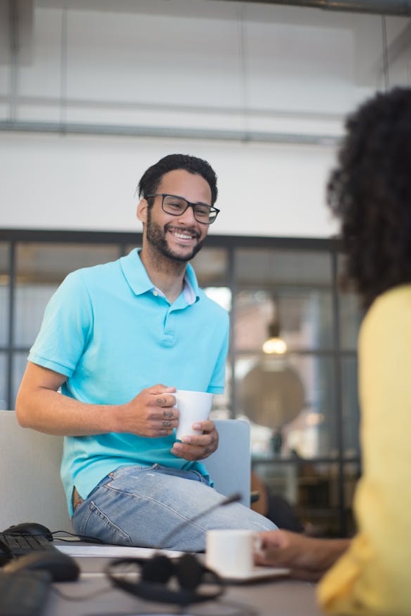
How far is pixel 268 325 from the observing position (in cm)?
608

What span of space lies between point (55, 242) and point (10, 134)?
2.50 ft

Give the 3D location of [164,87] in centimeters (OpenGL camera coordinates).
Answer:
(-28, 148, -508)

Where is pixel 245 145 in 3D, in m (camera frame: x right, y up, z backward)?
(0.27, 1.12, -5.21)

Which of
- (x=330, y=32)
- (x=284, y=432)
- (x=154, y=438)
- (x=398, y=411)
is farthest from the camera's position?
(x=284, y=432)

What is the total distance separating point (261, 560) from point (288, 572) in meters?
0.06

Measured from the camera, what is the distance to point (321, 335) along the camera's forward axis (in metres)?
5.86

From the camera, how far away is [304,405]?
618cm

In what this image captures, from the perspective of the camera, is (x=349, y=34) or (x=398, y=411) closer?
(x=398, y=411)

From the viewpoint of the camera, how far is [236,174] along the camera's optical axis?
517 cm

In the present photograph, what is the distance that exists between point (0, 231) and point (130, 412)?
3686 mm

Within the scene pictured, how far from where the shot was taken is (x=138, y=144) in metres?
5.05

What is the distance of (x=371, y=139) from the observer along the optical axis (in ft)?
2.93

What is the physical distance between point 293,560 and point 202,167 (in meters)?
1.32

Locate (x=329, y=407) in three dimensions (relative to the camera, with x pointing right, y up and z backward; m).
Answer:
(0.96, -0.77, -5.83)

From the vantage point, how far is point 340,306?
5.63 meters

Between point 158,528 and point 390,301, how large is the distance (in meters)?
0.93

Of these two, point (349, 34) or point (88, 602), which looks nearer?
point (88, 602)

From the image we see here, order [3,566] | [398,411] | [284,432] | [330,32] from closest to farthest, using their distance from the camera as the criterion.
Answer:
[398,411]
[3,566]
[330,32]
[284,432]

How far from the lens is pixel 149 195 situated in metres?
2.14

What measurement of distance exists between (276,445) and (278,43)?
292cm

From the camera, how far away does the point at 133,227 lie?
5.01 metres

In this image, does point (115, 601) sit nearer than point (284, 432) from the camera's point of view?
Yes
